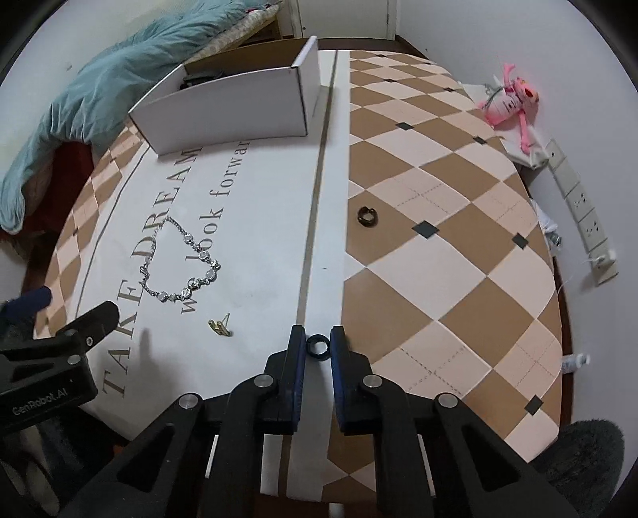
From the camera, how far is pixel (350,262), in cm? About 14.8 centimetres.
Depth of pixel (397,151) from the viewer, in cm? Roughly 18.3 centimetres.
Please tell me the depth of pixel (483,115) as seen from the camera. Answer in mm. Estimated at 206 millimetres.
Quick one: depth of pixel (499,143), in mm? Approximately 185 millimetres.
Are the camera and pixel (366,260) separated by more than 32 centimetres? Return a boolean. false
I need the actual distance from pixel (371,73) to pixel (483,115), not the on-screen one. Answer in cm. Just about 16.0 centimetres.
